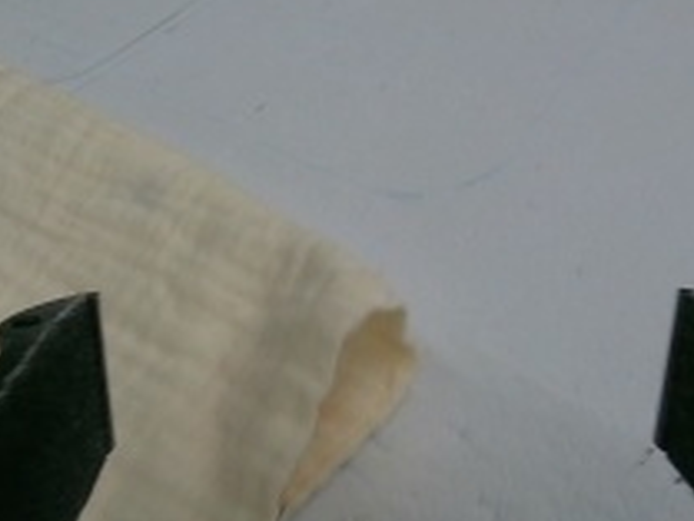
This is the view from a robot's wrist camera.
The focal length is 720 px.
Prompt: Estimate how far pixel <396, 240> lies from pixel <689, 91> in the physical scene.
Response: roughly 113 mm

Prompt: From where this photo was taken, how far away is pixel <190, 403>?
Response: roughly 158 mm

Prompt: Less than 400 mm between the lens and pixel <559, 356>? True or false?
Response: true

